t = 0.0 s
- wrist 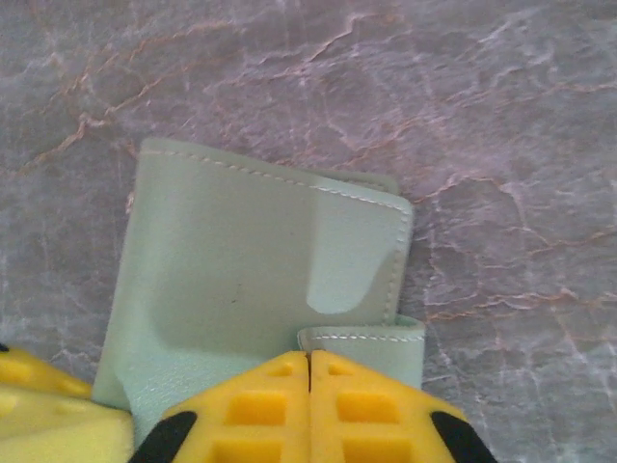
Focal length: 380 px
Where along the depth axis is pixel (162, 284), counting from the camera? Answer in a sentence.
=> Its depth is about 8.9 cm.
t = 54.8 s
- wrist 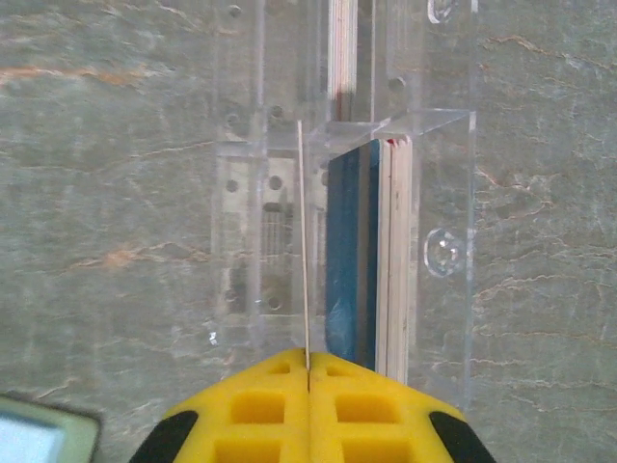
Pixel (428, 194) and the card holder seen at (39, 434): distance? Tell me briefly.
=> Close to 25.1 cm.
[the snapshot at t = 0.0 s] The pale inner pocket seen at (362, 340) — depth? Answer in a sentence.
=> I'd estimate 10.0 cm.
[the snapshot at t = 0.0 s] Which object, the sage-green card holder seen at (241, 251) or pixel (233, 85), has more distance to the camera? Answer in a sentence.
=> That would be pixel (233, 85).
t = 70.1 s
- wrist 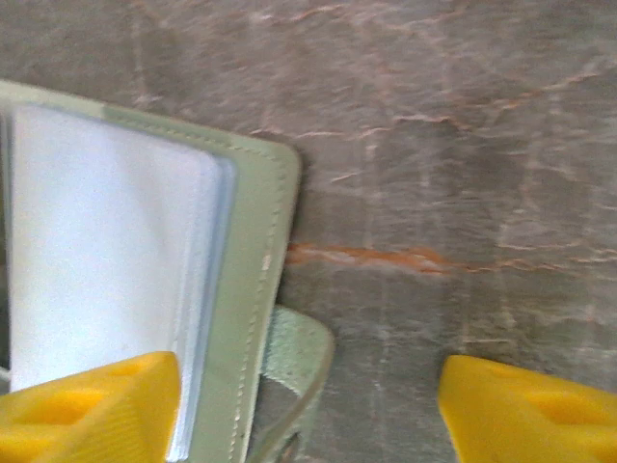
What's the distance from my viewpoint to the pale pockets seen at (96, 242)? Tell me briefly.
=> 10.7 cm.
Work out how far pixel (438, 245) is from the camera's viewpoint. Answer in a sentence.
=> I'd say 8.6 cm.
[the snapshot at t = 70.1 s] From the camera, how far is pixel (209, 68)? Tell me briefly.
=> About 9.4 cm from the camera.
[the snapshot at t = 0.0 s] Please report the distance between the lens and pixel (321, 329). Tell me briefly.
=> Close to 9.9 cm.
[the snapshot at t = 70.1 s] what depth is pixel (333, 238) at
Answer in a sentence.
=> I'd say 9.3 cm.
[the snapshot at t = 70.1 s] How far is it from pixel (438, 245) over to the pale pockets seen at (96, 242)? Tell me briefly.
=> Around 9.2 cm.
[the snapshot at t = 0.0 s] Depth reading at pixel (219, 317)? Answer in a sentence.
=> The depth is 9.3 cm.
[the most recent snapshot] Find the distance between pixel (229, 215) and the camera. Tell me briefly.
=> 9.9 cm from the camera.
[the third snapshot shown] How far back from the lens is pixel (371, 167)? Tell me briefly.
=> Approximately 8.7 cm.
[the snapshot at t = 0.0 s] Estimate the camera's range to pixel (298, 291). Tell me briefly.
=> Approximately 9.9 cm.
